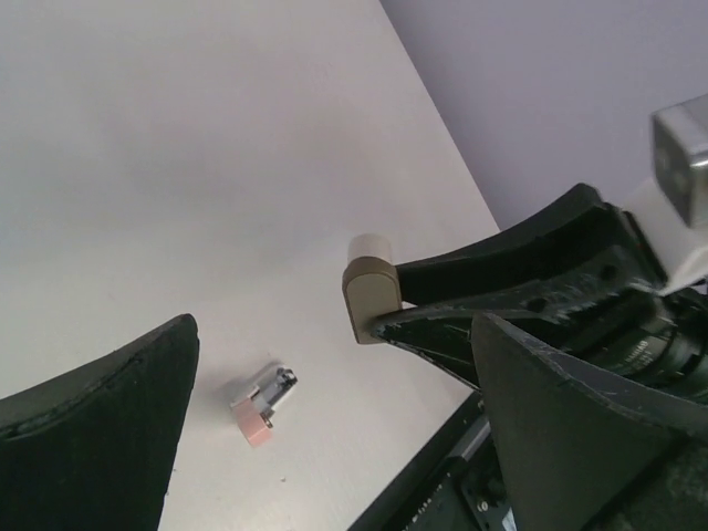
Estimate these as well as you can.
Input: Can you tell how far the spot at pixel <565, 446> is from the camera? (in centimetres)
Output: 8.9 cm from the camera.
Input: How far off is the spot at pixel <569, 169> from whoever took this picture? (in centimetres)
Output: I'd say 71.5 cm.
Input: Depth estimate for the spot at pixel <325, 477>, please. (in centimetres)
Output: Close to 40.4 cm.
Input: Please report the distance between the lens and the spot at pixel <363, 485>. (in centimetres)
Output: Its depth is about 42.7 cm.
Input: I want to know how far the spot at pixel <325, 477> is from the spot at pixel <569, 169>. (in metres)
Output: Roughly 0.564 m in a straight line.
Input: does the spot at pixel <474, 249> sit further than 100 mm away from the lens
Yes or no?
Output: Yes.
